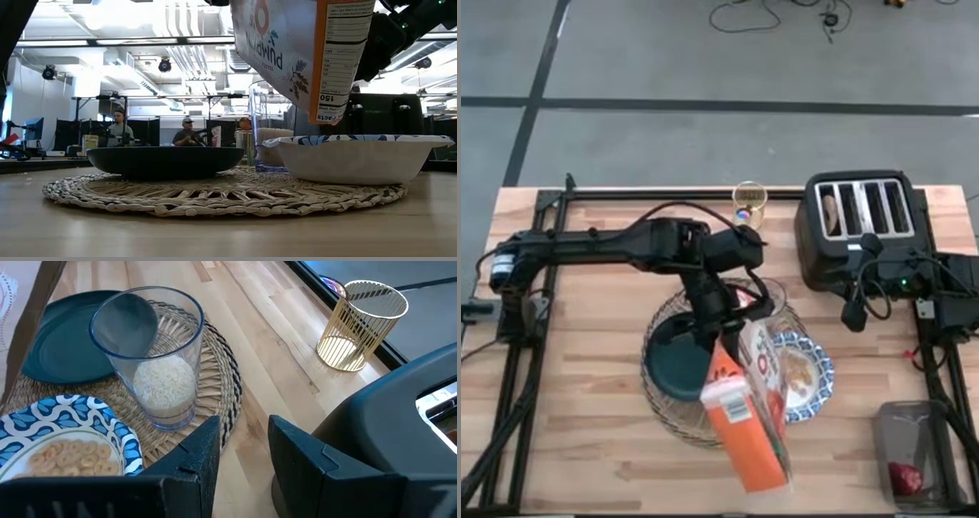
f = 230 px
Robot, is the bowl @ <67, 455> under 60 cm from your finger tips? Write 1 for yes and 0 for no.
1
